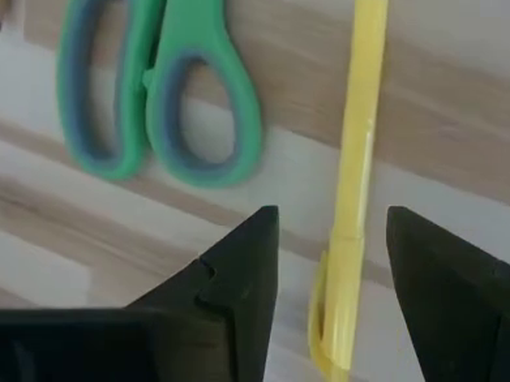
- From the wrist camera view, how far is the yellow pen seen at (356, 147) from the fingertips? Reply in plain English.
- That's about 3.2 centimeters.
- From the wrist camera view, how far is the scissors seen at (157, 68) from the fingertips? Reply in plain English.
- That's about 7.5 centimeters.
